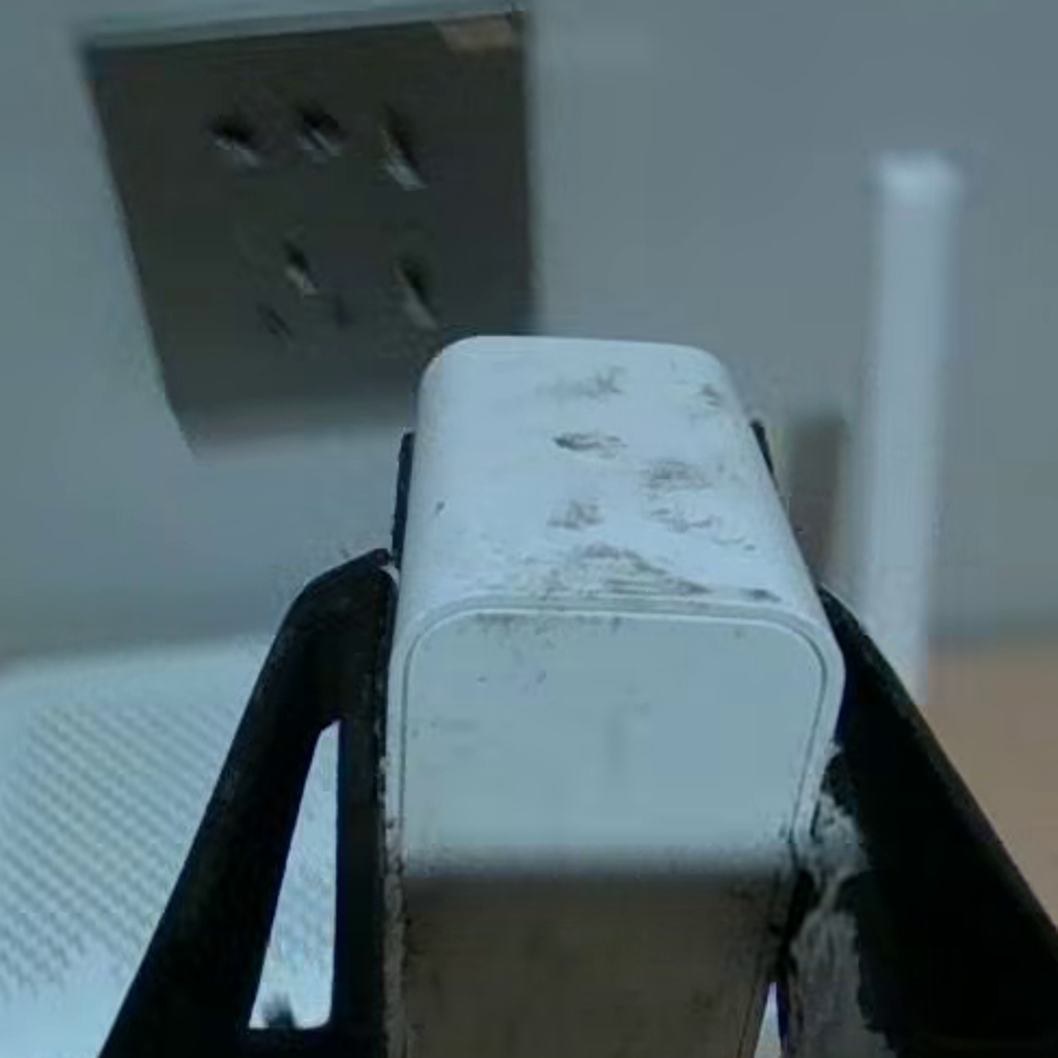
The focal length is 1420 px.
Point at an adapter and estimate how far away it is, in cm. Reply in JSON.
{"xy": [605, 740], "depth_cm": 9.7}
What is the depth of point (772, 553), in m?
0.10
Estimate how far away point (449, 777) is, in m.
0.10
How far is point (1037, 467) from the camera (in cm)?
34.8
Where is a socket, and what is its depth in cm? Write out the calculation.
Pixel: (315, 220)
Opposite edges: (301, 9), (349, 430)
Size in the image = sqrt((349 - 301)**2 + (430 - 9)**2) = 424 px
Physical size ~ 8.9 cm
Depth = focal length * physical size / size in the image = 1420 * 8.9 / 424 = 29.8 cm
